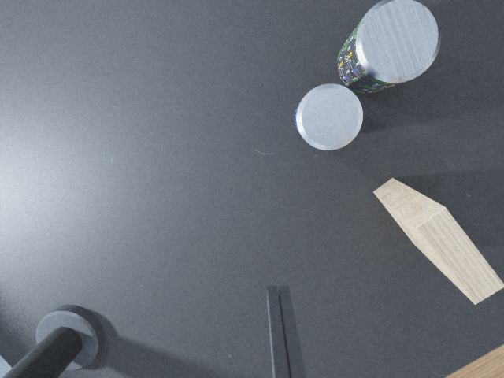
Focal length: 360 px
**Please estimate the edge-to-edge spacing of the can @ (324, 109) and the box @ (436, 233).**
8 centimeters.

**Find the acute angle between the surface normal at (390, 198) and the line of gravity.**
90°.

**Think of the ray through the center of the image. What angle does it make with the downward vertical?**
12°.

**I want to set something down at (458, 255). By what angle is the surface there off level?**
0°.

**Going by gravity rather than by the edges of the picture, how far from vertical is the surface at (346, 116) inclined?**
90°.

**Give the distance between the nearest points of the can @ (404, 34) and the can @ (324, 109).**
2 centimeters.

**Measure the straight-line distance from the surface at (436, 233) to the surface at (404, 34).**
16 centimeters.

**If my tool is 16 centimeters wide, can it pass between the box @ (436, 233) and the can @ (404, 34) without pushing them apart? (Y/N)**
N.

